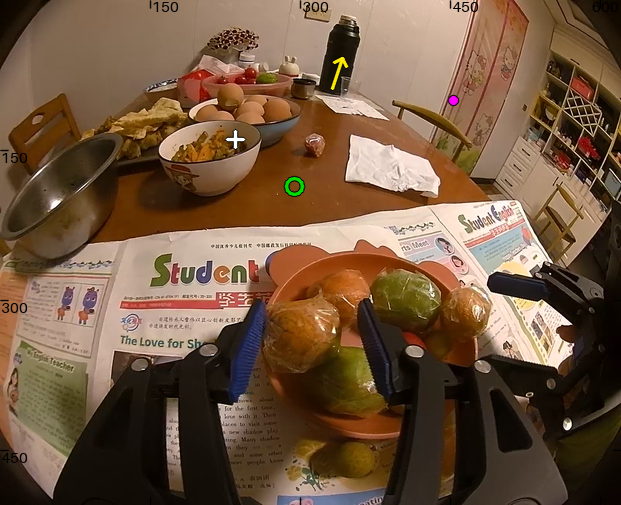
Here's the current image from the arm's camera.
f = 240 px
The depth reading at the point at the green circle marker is 27.8 cm.
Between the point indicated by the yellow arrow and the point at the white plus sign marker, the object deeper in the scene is the point indicated by the yellow arrow.
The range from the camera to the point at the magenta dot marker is 124.8 cm.
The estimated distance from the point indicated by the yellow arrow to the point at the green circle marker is 61.9 cm.
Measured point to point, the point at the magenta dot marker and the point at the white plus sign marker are 175.8 cm apart.
